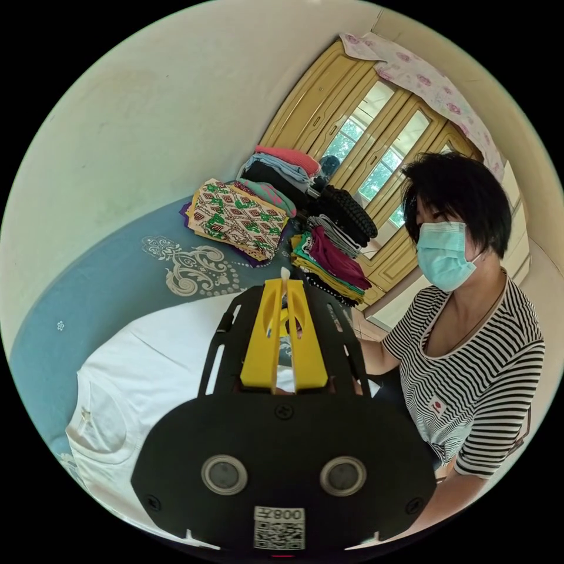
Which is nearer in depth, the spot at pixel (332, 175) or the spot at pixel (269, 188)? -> the spot at pixel (269, 188)
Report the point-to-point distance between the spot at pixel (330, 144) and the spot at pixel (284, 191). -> 0.767 m
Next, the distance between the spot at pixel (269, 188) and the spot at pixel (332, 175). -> 0.733 m
